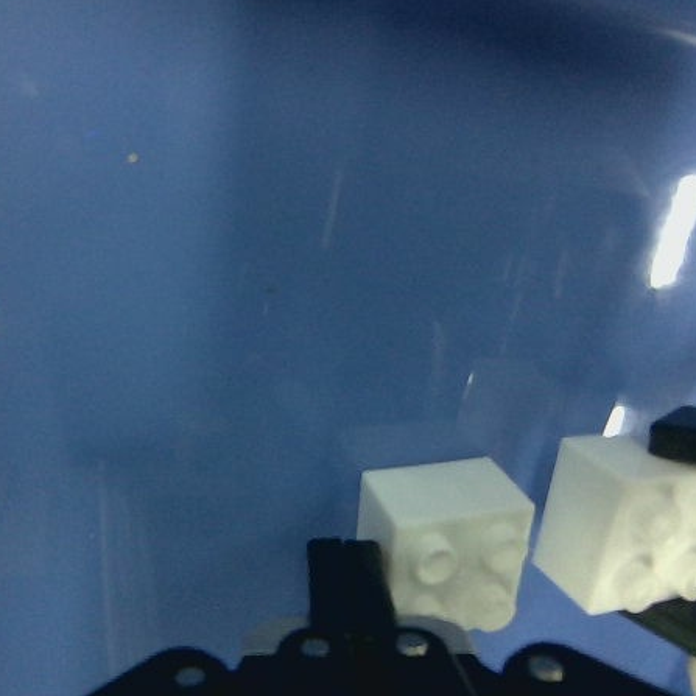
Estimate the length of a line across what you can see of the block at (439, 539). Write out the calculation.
Actual size ≈ 3.7 cm
Edge pixels: (356, 532), (527, 548)
Apparent size = sqrt((527 - 356)^2 + (548 - 532)^2) = 172 px
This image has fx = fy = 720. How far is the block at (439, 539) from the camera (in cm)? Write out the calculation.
Distance = focal length * actual size / apparent size = 720 * 3.7 / 172 = 15.5 cm
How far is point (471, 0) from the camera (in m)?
0.129
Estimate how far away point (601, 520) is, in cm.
15.8
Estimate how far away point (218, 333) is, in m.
0.141
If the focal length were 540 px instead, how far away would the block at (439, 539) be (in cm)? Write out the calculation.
Distance = focal length * actual size / apparent size = 540 * 3.7 / 172 = 11.6 cm
